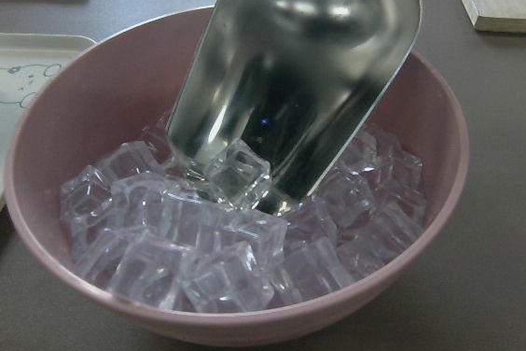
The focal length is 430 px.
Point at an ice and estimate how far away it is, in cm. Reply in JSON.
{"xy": [310, 273], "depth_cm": 17.7}
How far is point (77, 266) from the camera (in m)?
0.172
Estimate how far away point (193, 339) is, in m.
0.159
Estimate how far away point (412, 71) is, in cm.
23.8
